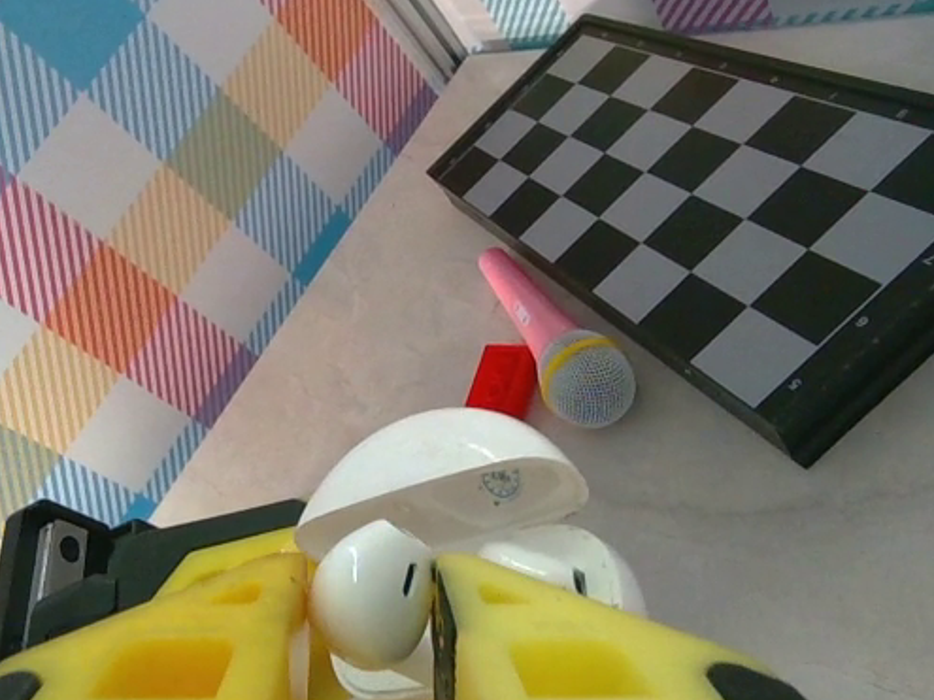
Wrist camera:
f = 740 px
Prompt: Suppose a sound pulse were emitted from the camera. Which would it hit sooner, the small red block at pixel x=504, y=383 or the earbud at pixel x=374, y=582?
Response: the earbud

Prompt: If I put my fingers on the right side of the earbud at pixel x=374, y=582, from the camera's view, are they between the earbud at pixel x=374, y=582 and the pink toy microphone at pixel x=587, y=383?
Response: yes

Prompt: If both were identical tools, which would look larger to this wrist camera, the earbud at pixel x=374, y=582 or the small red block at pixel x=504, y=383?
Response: the earbud

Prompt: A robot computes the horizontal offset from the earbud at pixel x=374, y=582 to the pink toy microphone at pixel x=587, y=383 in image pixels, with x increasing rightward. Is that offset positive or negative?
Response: positive

